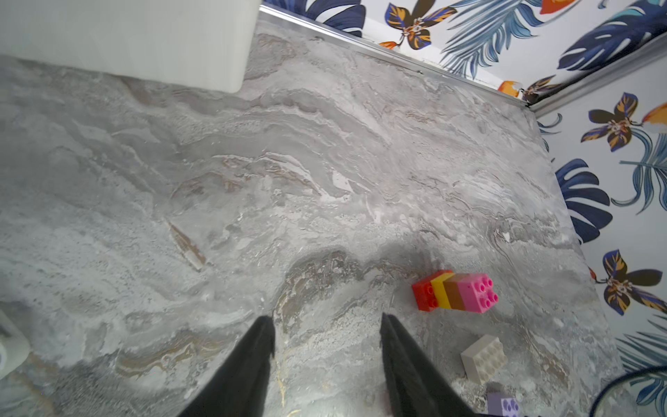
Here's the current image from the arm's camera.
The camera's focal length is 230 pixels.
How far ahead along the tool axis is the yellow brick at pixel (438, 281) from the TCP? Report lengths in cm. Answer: Roughly 15.7 centimeters ahead of the tips.
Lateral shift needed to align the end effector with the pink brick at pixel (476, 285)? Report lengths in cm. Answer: Approximately 16.3 centimeters right.
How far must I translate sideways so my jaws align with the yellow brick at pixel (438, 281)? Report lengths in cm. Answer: Maybe 14.1 centimeters right.
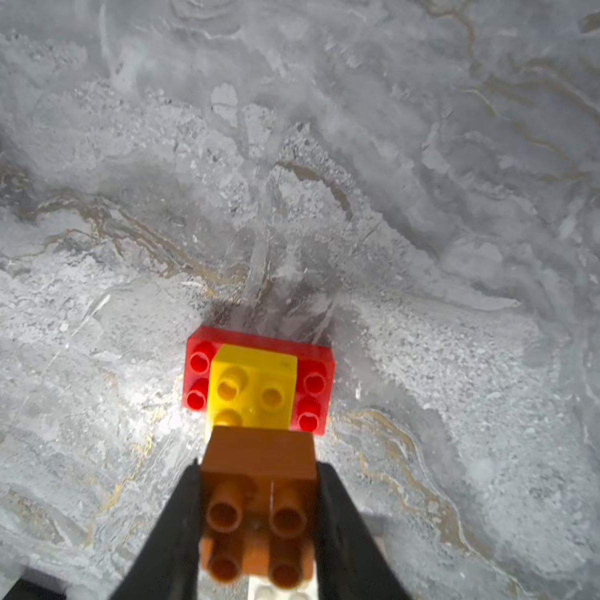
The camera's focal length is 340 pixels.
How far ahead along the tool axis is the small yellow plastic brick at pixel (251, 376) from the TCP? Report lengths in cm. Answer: Roughly 3.7 centimeters ahead of the tips.
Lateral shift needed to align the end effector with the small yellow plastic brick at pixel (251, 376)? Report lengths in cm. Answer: Approximately 0.5 centimeters left.
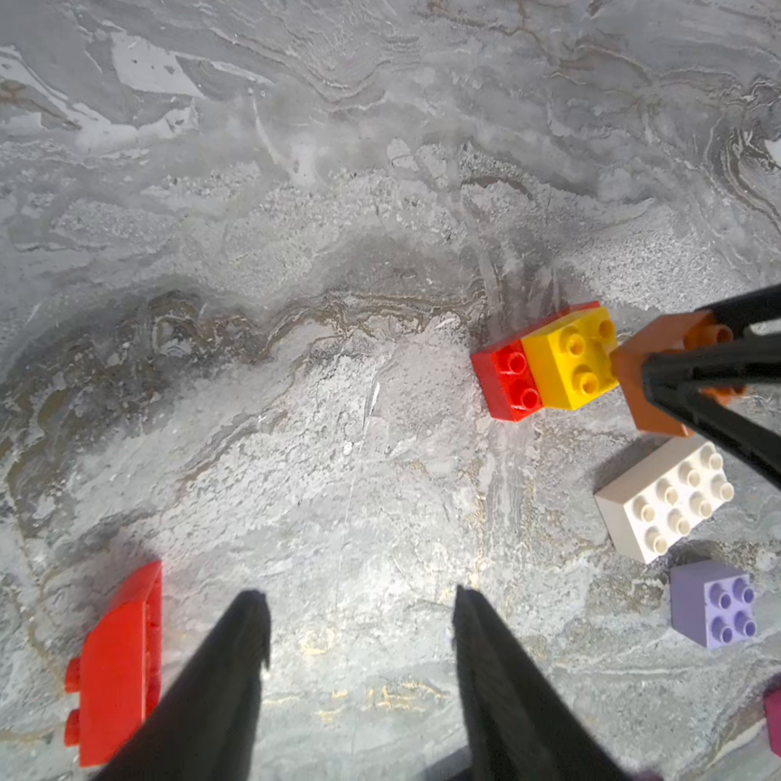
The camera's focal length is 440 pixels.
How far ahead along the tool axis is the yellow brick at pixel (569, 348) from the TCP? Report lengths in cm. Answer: Roughly 10.3 centimeters ahead of the tips.
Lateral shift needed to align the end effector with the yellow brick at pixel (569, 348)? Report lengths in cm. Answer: Approximately 8.6 centimeters right.
